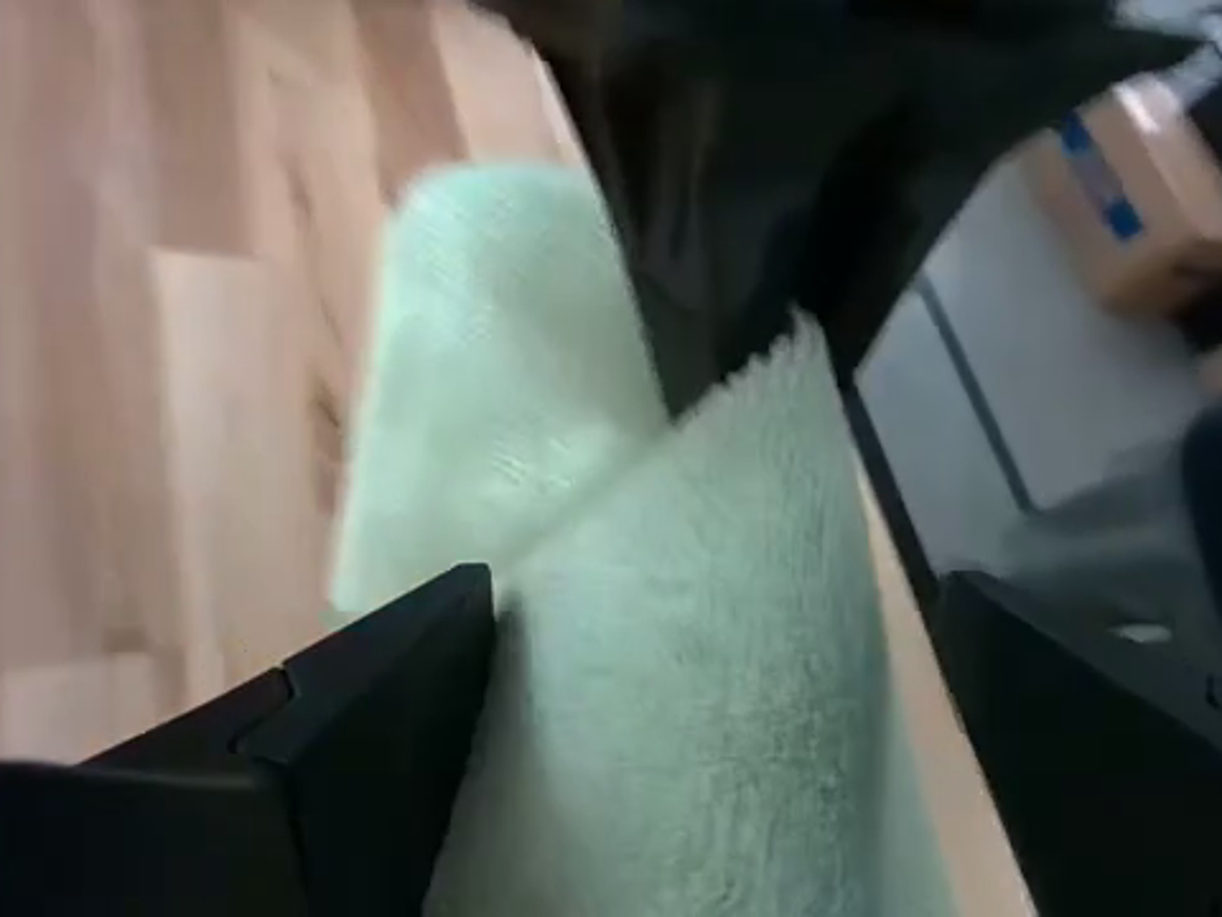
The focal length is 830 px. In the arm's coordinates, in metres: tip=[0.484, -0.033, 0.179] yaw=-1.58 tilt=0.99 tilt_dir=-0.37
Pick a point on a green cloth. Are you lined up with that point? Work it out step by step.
Green cloth: at (681, 666)
Spot straight below the gripper: (737, 611)
Error right in the picture: about -0.009 m
Error up in the picture: about -0.009 m
Picture right, in the arm's axes = (cos(yaw), sin(yaw)) = (cos(-1.58), sin(-1.58)) = (-0.009, -1.000)
Picture up, in the arm's axes = (-sin(yaw), cos(yaw)) = (1.000, -0.009)
Move = error right * picture right + error up * picture up = -0.009 * (-0.009, -1.000) + (-0.009) * (1.000, -0.009) = (-0.009, 0.009) m
Goal = tip + move = (0.484, -0.033) + (-0.009, 0.009) = (0.475, -0.024) m
Length of the move = sqrt((-0.009)^2 + 0.009^2) = 0.013 m
Lined up (within 0.02 m)? 0.013 < 0.02, so yes
